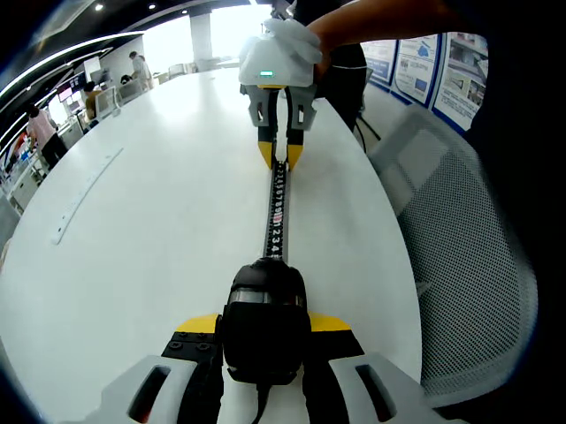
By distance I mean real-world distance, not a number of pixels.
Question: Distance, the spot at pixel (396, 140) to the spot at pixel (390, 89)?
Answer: Close to 1.930 m.

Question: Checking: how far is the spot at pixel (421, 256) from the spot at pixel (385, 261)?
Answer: Looks like 0.108 m.

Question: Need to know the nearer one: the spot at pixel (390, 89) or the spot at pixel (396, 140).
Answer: The spot at pixel (396, 140) is closest.

